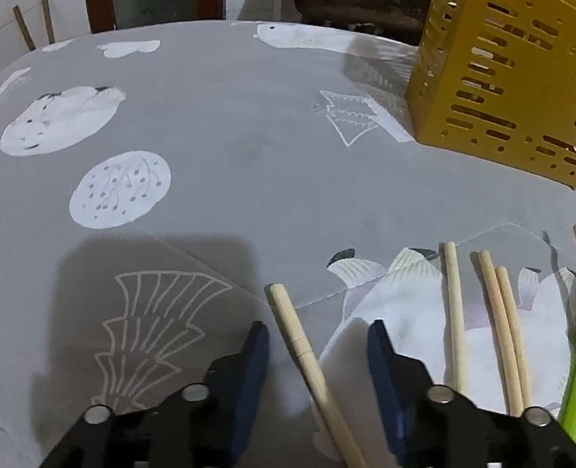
How far from the camera would you say pixel <372, 18> is, in inches? Return JSON.
=> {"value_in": 32.4}
How far from the camera would you say pixel <123, 209> is, in inches? Return JSON.
=> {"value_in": 6.2}
How far from the camera would you say pixel <385, 361> is, in inches? Return JSON.
=> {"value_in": 3.5}
How far from the camera would you say pixel <358, 412> is, in inches? Return JSON.
=> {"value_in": 4.1}
